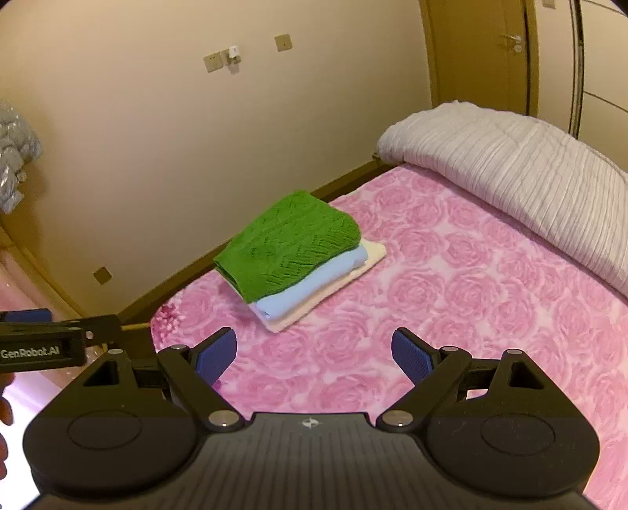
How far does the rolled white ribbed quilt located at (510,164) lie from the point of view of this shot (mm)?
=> 653 millimetres
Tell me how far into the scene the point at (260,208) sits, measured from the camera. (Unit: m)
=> 1.624 metres
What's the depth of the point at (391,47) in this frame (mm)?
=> 1459 millimetres
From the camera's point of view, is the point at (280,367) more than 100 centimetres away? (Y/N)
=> N
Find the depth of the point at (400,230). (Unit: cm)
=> 73.0 centimetres
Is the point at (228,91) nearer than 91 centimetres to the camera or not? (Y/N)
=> N
